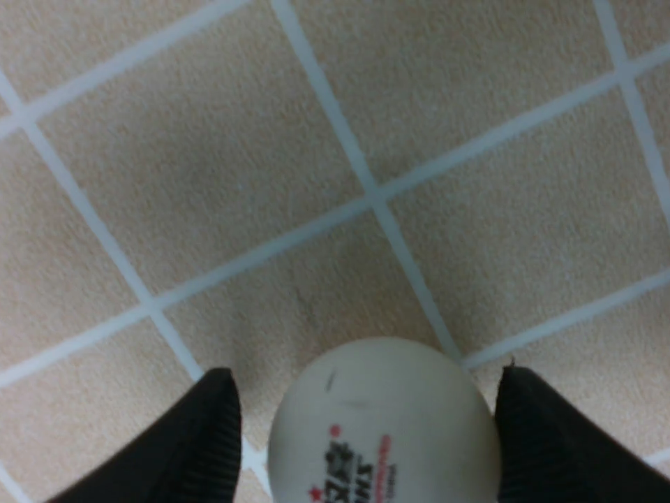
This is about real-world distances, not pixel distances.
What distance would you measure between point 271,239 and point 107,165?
0.102ft

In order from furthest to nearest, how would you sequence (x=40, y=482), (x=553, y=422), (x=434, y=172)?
(x=40, y=482) > (x=434, y=172) > (x=553, y=422)

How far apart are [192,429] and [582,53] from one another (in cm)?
8.7

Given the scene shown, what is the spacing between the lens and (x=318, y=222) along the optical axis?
0.377ft

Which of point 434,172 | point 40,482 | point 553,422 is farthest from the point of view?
point 40,482

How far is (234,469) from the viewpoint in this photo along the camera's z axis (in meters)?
0.10

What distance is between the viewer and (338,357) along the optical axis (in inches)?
4.22

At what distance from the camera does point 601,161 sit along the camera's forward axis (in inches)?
4.37

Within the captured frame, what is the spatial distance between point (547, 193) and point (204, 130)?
0.06m

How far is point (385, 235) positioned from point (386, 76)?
2.8 centimetres

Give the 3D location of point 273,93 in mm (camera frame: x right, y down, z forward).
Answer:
(-10, -27, 108)

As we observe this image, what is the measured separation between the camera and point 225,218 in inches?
4.51

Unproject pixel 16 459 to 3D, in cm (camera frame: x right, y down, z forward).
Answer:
(-6.5, 4.2, 13.0)

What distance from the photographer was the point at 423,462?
0.305 feet

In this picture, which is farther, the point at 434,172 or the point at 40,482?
the point at 40,482

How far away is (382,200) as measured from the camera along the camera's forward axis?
114mm

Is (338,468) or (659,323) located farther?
(659,323)

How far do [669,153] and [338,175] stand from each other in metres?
0.06

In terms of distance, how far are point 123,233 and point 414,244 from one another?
5.3 cm

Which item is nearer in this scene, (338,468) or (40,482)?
(338,468)

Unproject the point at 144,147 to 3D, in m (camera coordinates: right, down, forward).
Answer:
(-0.033, -0.018, 0.111)

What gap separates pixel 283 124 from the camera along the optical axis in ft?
0.36

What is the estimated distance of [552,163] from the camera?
0.365 ft
